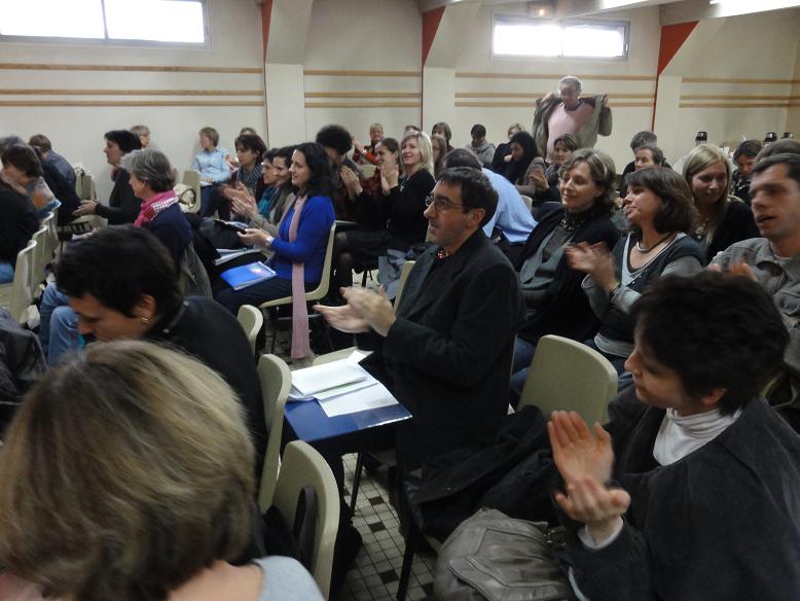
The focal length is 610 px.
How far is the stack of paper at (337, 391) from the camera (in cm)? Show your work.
Opposite edges: (288, 399), (380, 382)
Real span ≈ 31.7 cm
Span in the image = √((380 - 288)² + (399 - 382)²) = 94 px
Distance from the camera = focal length · real span / span in the image = 610 · 31.7 / 94 = 205.7 cm
